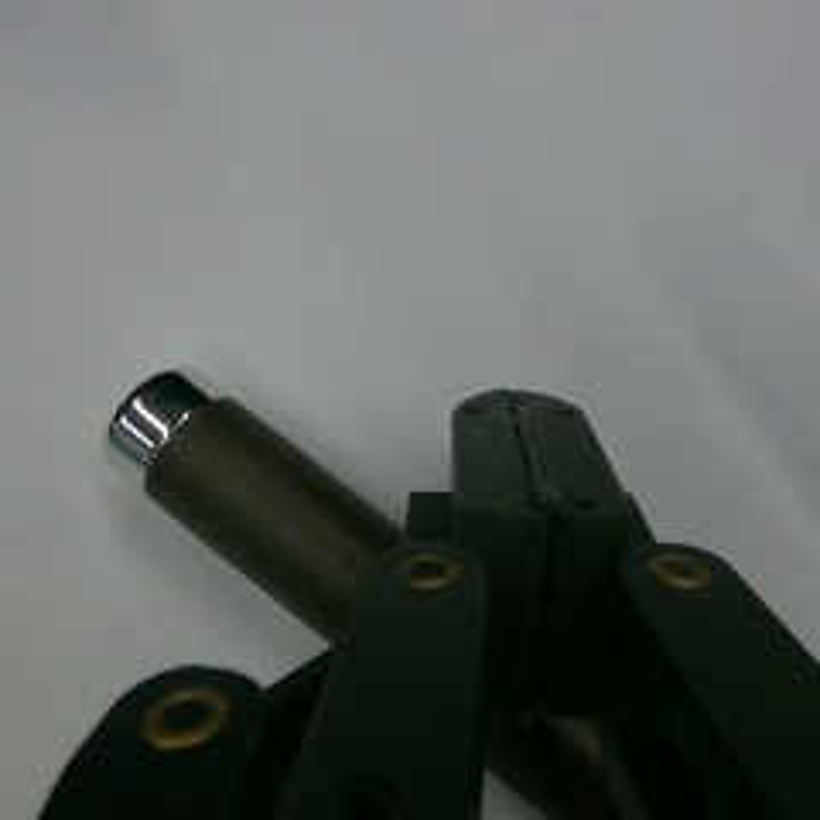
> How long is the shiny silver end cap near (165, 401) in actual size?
~1.5 centimeters.
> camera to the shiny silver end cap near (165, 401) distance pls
~11.3 centimeters.
